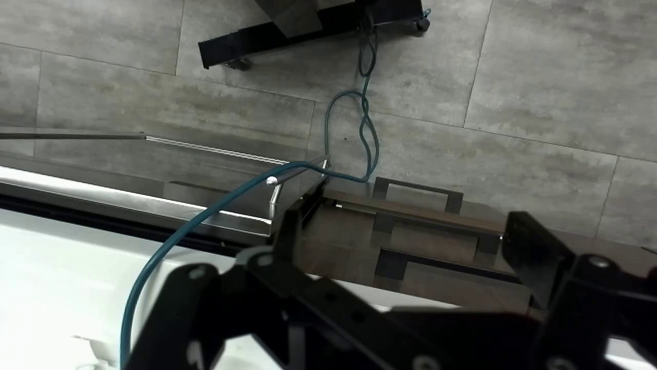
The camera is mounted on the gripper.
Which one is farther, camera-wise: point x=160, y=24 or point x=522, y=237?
Point x=160, y=24 lies farther out.
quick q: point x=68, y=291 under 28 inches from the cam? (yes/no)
Yes.
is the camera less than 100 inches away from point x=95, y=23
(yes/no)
Yes.
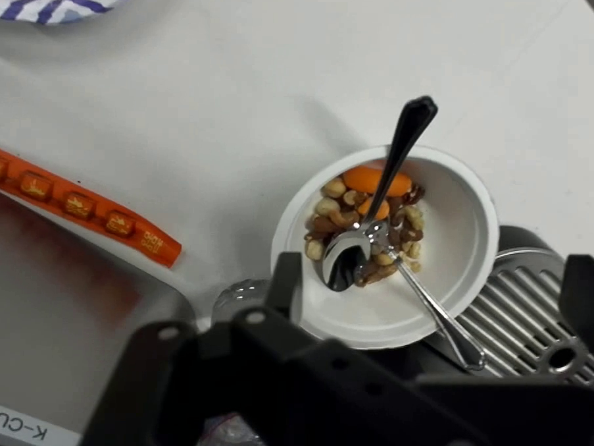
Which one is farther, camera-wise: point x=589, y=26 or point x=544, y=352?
Point x=544, y=352 lies farther out.
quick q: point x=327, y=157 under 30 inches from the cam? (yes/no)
Yes.
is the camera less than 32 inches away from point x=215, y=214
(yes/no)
Yes.
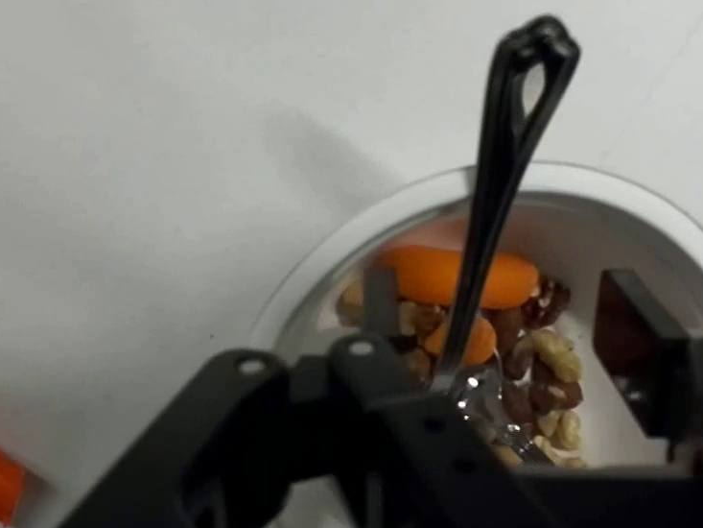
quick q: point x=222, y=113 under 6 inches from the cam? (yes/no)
No.
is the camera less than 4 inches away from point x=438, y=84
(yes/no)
No.
